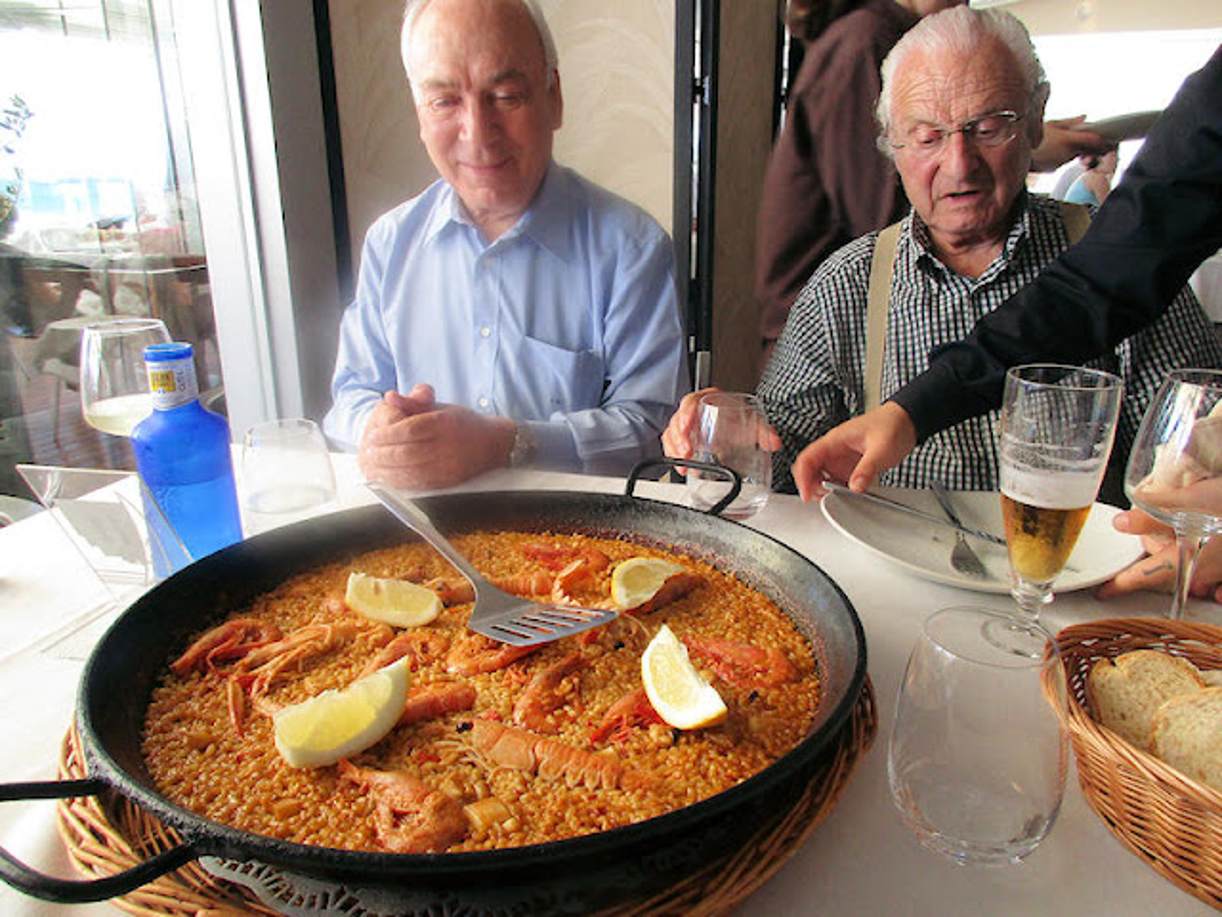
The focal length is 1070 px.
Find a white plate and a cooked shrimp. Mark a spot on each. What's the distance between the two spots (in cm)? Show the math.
White plate: pixel (984, 516), depth ~ 101.4 cm
Cooked shrimp: pixel (547, 757), depth ~ 67.8 cm
Difference across the image ~ 41.7 cm
Depth difference = 101.4 - 67.8 = 33.6 cm
Straight-line distance = sqrt(difference across the image**2 + depth difference**2) = sqrt(41.7**2 + 33.6**2) = 53.6 cm
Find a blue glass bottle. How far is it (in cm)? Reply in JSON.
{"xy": [186, 457], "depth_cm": 89.8}
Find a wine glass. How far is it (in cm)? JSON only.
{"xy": [1051, 469], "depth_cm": 72.3}
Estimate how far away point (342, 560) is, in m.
0.95
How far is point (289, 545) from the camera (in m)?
0.92
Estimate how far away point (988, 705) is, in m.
0.60
